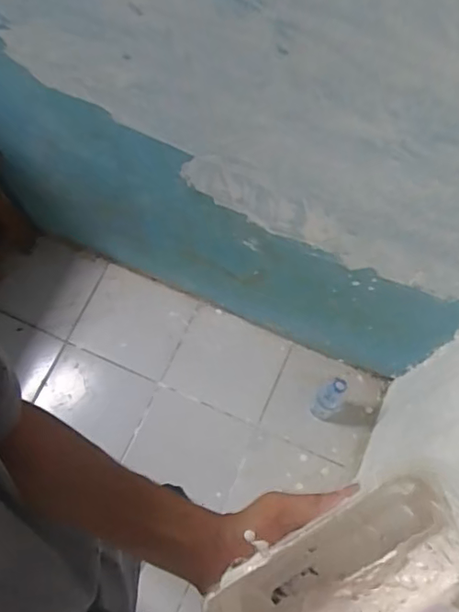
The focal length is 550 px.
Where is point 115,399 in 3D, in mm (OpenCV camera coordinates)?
(-307, 253, 1435)

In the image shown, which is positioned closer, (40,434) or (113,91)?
(40,434)

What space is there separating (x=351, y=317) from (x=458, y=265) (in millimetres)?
350

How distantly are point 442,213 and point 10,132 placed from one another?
0.804 m

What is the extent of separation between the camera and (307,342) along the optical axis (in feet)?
4.878

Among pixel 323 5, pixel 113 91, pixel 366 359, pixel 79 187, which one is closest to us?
pixel 323 5

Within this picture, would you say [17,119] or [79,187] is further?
[79,187]

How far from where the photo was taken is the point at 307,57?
692 mm

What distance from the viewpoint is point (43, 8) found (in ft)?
2.559

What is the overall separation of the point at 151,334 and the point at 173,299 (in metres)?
0.116

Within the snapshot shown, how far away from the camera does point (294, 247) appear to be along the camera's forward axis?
1078 mm

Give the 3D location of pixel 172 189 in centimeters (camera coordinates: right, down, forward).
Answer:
(-11.1, -21.5, 106.3)

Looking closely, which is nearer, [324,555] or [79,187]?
[324,555]

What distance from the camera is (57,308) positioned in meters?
1.485

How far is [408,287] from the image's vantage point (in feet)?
3.385

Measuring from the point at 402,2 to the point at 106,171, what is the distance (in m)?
0.654

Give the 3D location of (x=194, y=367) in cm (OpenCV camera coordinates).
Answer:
(-9.8, 17.2, 148.4)

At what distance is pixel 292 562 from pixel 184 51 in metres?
0.657

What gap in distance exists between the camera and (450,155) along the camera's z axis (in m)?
0.723

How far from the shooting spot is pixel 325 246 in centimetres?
103.4

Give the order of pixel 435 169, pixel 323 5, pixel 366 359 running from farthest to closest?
pixel 366 359 > pixel 435 169 > pixel 323 5

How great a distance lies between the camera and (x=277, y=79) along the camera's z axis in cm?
74.4

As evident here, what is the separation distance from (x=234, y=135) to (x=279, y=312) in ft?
1.940
